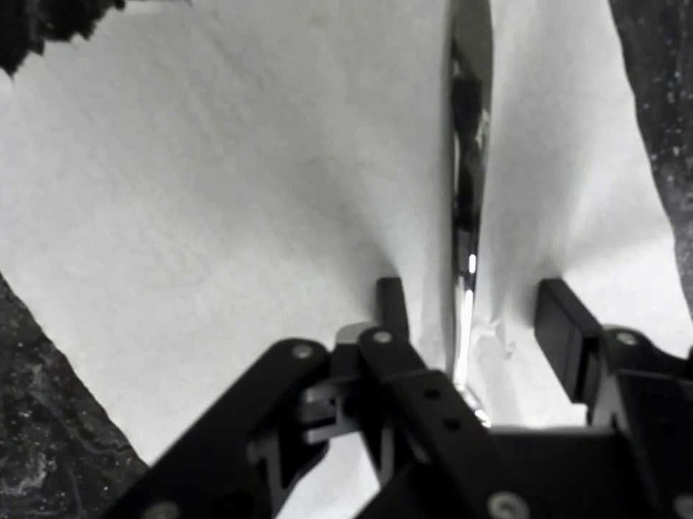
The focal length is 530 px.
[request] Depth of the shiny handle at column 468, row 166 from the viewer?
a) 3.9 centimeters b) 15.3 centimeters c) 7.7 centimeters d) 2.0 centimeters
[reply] b
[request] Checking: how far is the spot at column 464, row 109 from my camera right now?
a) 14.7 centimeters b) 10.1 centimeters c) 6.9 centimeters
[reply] a
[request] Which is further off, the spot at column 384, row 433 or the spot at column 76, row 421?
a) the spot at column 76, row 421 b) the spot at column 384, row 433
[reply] a
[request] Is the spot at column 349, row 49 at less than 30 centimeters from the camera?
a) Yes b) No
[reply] a
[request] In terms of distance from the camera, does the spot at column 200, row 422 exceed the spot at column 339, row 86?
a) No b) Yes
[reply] a
